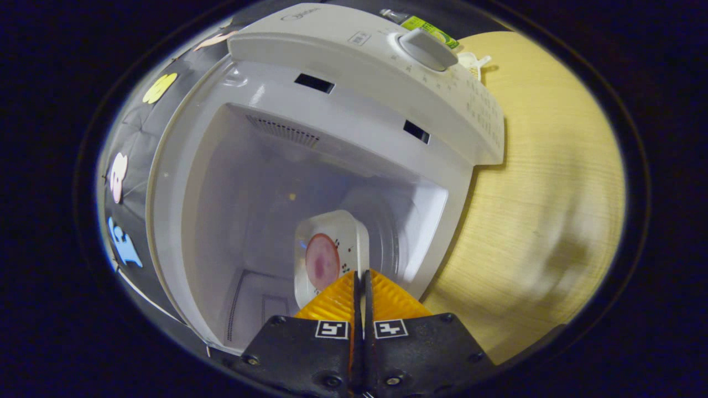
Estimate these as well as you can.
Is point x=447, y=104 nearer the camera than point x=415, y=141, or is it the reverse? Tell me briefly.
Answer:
Point x=447, y=104.
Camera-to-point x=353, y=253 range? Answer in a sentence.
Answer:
It's about 145 mm away.
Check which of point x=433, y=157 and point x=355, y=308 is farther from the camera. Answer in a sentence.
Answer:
That's point x=433, y=157.
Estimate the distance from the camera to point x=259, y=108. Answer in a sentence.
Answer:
It's about 75 mm away.
